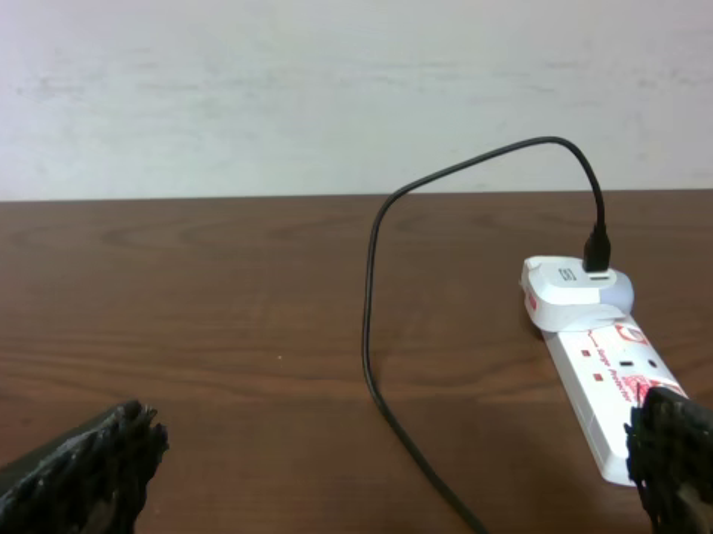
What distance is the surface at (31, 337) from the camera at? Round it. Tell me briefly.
Somewhere near 41 centimetres.
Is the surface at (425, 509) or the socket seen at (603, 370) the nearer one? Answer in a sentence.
The surface at (425, 509) sits closer.
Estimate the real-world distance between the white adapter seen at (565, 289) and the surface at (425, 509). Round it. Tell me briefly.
Approximately 17 centimetres.
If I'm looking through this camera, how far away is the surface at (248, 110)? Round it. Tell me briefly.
Looks like 57 centimetres.
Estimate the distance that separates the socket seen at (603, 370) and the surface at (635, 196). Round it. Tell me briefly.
Straight line: 34 centimetres.
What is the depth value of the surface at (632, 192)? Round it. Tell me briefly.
Maybe 56 centimetres.
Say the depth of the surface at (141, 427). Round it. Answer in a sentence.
Its depth is about 9 centimetres.
